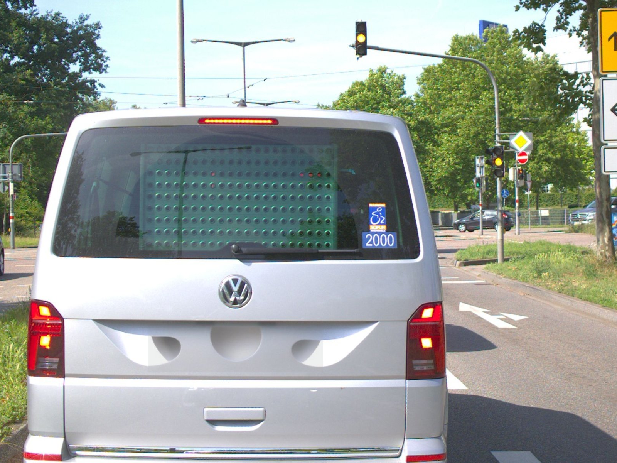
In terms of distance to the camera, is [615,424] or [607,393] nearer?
[615,424]

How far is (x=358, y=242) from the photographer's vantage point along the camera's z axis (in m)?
5.46

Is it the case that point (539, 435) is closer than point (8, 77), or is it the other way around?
point (539, 435)

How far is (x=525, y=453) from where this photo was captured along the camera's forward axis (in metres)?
8.35

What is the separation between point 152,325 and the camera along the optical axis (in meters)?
5.39

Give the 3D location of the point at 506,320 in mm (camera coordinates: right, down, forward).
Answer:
(2805, 1248, 18683)

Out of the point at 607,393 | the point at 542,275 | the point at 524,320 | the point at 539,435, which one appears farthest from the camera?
the point at 542,275

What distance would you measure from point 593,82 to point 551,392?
17.2 metres

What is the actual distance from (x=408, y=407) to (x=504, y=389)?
6.26m

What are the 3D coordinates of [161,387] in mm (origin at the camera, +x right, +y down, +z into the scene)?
(-598, 633, 5390)

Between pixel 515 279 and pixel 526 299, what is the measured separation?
14.7 ft

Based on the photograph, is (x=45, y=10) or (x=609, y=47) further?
(x=45, y=10)

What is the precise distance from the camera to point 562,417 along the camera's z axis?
389 inches

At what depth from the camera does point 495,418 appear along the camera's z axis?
980cm

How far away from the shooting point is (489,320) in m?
18.6

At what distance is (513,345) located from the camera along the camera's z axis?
49.5 ft

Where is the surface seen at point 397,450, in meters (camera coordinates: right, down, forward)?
(0.36, 0.89, 5.42)

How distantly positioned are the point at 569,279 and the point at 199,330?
67.3 ft

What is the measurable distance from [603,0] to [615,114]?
14.5 ft

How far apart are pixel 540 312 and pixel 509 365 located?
7281 mm

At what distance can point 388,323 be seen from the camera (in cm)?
540

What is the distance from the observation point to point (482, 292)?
25189mm

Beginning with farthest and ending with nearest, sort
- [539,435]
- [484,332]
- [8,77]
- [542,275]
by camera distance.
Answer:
[8,77] > [542,275] > [484,332] > [539,435]
